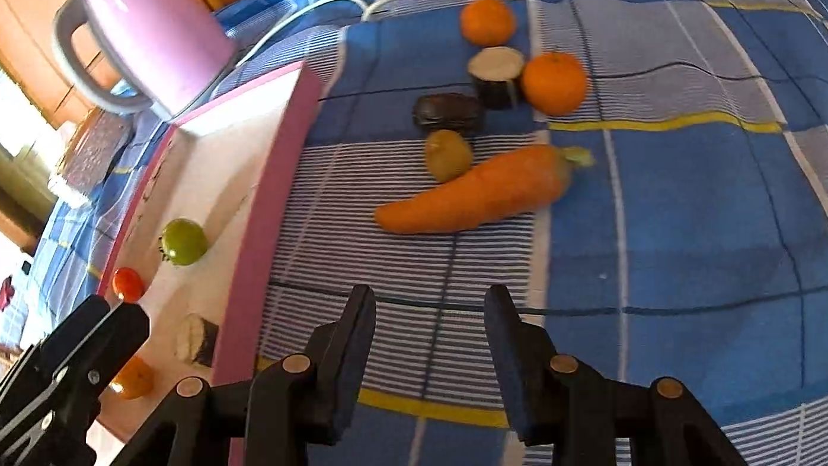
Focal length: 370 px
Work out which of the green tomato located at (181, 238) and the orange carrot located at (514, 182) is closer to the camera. The orange carrot.
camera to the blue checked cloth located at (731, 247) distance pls About 122 mm.
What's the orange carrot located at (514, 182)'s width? About 26 mm.
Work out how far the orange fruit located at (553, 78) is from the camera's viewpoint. About 183 mm.
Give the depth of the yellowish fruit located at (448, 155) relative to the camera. About 183 mm.
